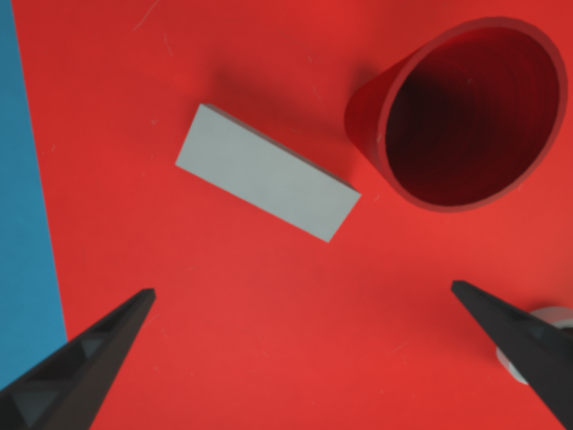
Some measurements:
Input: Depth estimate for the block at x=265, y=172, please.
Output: About 18.3 cm
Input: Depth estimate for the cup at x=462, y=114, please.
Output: About 15.3 cm
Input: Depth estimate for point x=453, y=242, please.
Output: About 24.5 cm
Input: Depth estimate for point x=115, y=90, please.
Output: About 18.8 cm
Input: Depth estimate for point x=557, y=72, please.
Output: About 10.3 cm
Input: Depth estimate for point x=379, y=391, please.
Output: About 31.5 cm
